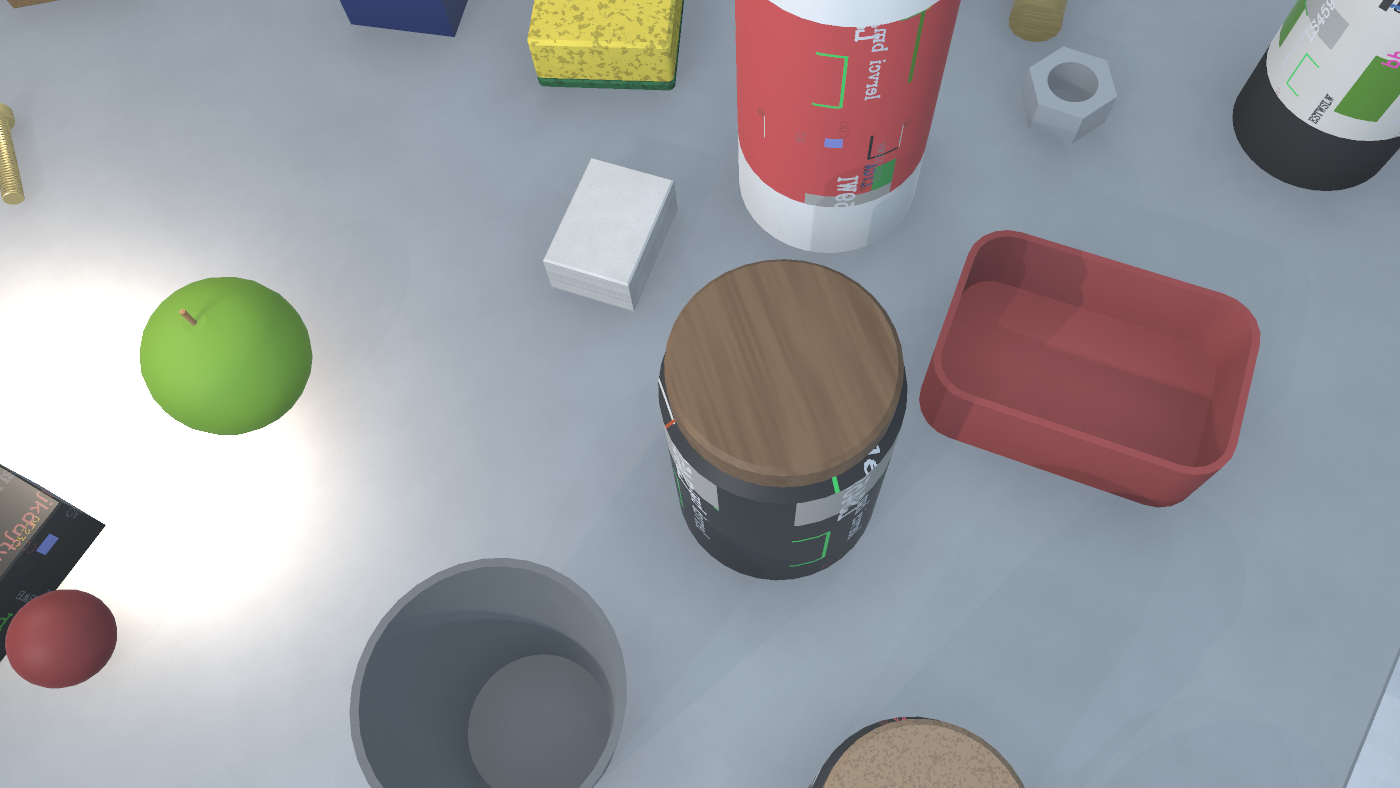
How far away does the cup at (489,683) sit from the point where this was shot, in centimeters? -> 45.0
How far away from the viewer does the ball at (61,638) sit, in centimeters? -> 43.2
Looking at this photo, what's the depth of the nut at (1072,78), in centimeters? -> 55.1
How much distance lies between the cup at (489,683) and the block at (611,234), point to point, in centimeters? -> 20.7
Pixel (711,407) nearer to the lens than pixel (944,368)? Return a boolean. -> true
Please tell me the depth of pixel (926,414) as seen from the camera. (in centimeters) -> 48.7
